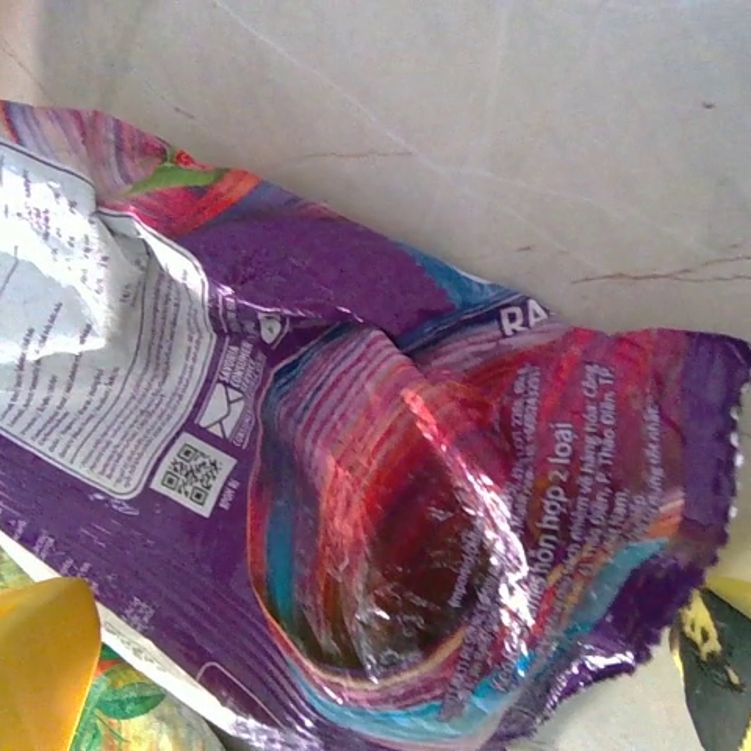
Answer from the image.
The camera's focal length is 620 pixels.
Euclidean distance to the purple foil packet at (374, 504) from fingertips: 22 millimeters
